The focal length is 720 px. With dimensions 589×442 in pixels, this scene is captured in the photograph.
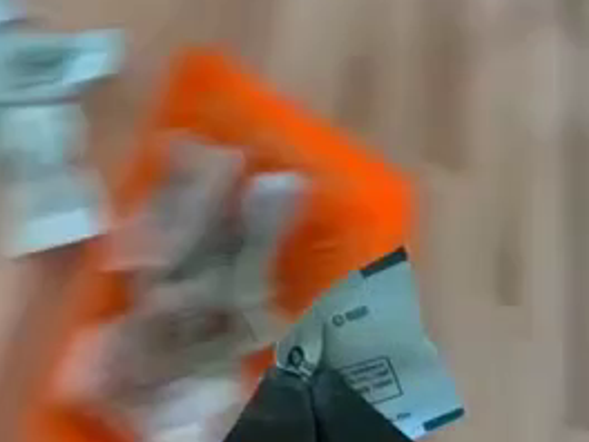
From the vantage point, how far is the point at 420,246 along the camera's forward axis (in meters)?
0.378

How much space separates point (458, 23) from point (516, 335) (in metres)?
0.199

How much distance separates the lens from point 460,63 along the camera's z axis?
44.9 cm

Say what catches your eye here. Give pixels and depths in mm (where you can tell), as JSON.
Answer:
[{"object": "sachet", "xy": [387, 347]}, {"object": "orange bin", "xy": [197, 304], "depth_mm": 278}]

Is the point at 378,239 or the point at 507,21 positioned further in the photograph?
the point at 507,21

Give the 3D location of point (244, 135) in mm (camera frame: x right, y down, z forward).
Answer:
(-21, -34, 292)

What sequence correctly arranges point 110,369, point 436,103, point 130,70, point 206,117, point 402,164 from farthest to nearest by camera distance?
point 436,103 > point 402,164 > point 130,70 > point 206,117 > point 110,369

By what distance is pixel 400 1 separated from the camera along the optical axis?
1.422 feet

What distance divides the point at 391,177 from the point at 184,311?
0.100m

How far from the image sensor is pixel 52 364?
0.250 m

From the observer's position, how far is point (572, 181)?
0.481 meters

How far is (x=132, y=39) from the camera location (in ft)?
1.037

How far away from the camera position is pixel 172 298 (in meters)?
0.278

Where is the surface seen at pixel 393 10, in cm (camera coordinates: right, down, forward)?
(5.6, -11.9, 42.8)

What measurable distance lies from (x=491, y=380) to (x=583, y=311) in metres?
0.100

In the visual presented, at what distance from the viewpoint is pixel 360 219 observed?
1.042ft

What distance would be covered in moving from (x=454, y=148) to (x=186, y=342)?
0.220 m

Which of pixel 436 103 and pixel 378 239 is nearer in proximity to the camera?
pixel 378 239
